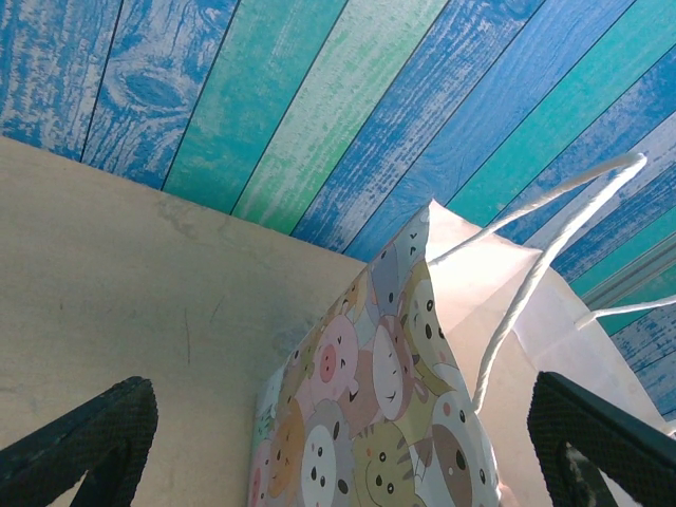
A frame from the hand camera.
I need the actual distance from the spot at pixel (518, 387) to the spot at pixel (400, 470), not the on-screen one. Give it in centimeters. No need to be exact. Format: JSON Answer: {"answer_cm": 14}
If you measured from the camera, would the spot at pixel (400, 470) or the spot at pixel (496, 102) be closer? Format: JSON Answer: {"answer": "spot at pixel (400, 470)"}
In this picture, how far from the camera is the spot at pixel (174, 354), in centimeters? No need to be exact. Format: JSON Answer: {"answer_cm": 38}
How far is the spot at pixel (280, 85) from where the picture was taken, in centimeters? No need to be exact. Format: JSON Answer: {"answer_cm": 47}
